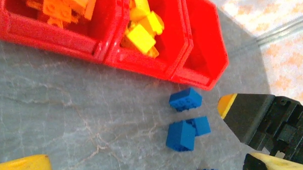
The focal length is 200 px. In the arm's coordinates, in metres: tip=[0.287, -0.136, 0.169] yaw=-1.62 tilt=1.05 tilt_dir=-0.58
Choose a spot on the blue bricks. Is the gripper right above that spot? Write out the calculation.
Blue bricks: at (186, 133)
Going straight down, the gripper lands at: (48, 168)
Offset right in the image ≈ 0.188 m
Offset up in the image ≈ 0.053 m
Image right, in the arm's axes = (cos(yaw), sin(yaw)) = (cos(-1.62), sin(-1.62)) = (-0.049, -0.999)
Image up, in the arm's axes = (-sin(yaw), cos(yaw)) = (0.999, -0.049)
Move = offset right × image right + offset up × image up = 0.188 × (-0.049, -0.999) + 0.053 × (0.999, -0.049) = (0.044, -0.190) m
New position = tip + move = (0.287, -0.136) + (0.044, -0.190) = (0.331, -0.326) m
Distance to move = √(0.044² + (-0.190)²) = 0.195 m
Lined up (within 0.02 m)? 0.195 ≥ 0.02, so no
